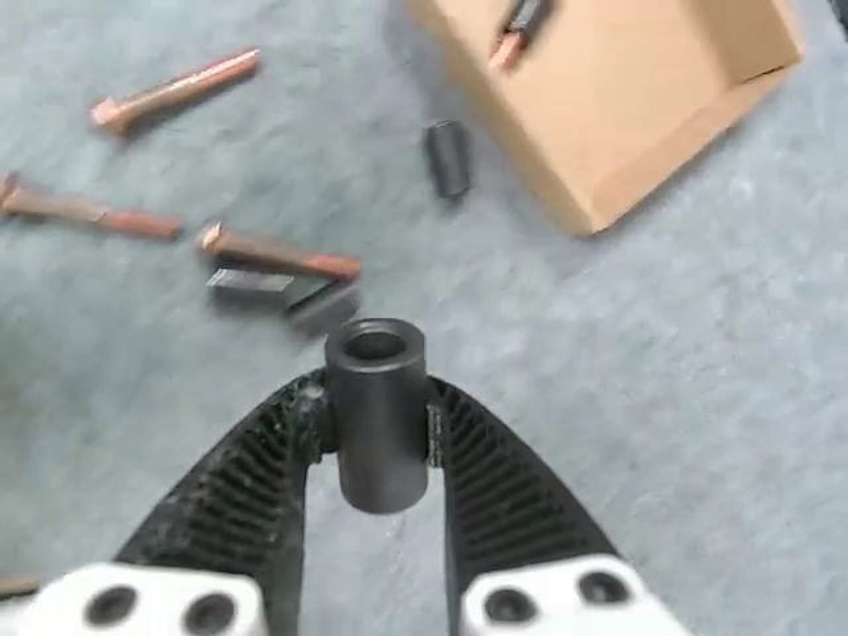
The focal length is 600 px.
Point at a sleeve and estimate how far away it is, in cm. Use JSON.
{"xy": [378, 439], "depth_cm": 11.9}
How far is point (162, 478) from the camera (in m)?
0.282
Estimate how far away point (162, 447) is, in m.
0.281
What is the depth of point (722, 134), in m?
0.348
